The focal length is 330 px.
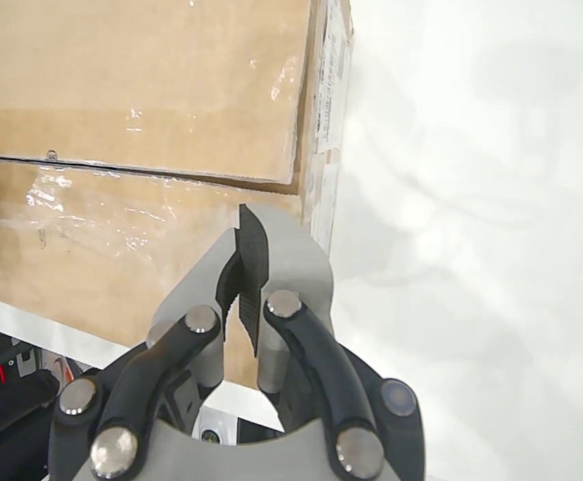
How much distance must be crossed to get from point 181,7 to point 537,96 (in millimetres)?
267

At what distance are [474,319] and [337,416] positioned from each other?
0.29 meters

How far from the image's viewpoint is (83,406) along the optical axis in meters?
0.06

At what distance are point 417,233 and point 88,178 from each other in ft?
0.86

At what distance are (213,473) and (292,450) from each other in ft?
0.05

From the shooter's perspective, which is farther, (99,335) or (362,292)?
(362,292)

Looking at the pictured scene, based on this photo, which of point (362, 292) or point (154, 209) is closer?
point (154, 209)

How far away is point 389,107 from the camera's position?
0.945ft

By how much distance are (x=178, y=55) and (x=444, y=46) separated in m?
0.22

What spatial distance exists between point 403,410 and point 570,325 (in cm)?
30.5

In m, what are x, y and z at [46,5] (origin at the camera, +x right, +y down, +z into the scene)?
(-0.147, -0.140, 0.169)

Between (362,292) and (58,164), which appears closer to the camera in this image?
(58,164)

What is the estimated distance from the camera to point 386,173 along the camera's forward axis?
30.0 cm

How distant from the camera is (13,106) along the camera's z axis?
0.617ft

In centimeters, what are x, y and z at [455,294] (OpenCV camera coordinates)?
(14.2, 5.1, 30.9)

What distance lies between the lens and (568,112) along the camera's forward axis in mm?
256

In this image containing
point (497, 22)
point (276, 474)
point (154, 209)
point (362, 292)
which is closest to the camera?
point (276, 474)

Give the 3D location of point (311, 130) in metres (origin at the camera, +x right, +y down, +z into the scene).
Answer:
(0.009, -0.049, 0.155)

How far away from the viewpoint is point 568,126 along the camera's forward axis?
25.9 cm

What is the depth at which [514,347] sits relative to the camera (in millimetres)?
309

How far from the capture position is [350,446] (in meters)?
0.07

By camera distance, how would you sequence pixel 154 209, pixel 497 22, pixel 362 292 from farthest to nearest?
pixel 362 292 > pixel 497 22 > pixel 154 209

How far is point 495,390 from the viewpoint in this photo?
32.0 centimetres
